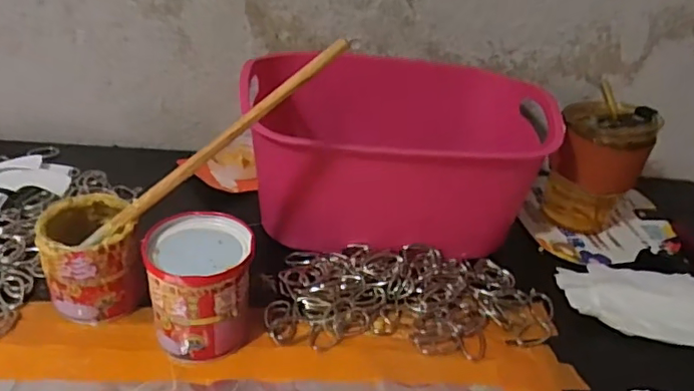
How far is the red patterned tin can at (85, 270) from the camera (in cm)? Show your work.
Opposite edges: (89, 193), (90, 323)
Actual size ≈ 9.1 cm
Apparent size = √((90 − 89)² + (323 − 193)²) = 130 px
Focal length ≈ 580 px
Depth = focal length × actual size ÷ apparent size = 580 × 9.1 ÷ 130 = 40.6 cm
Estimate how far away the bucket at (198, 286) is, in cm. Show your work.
Opposite edges: (197, 211), (197, 361)
Actual size ≈ 10.2 cm
Apparent size = 361 − 211 = 150 px
Depth = focal length × actual size ÷ apparent size = 580 × 10.2 ÷ 150 = 39.4 cm
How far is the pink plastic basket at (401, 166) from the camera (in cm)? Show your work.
Opposite edges: (239, 107), (563, 122)
Actual size ≈ 30.1 cm
Apparent size = √((563 − 239)² + (122 − 107)²) = 324 px
Depth = focal length × actual size ÷ apparent size = 580 × 30.1 ÷ 324 = 53.9 cm
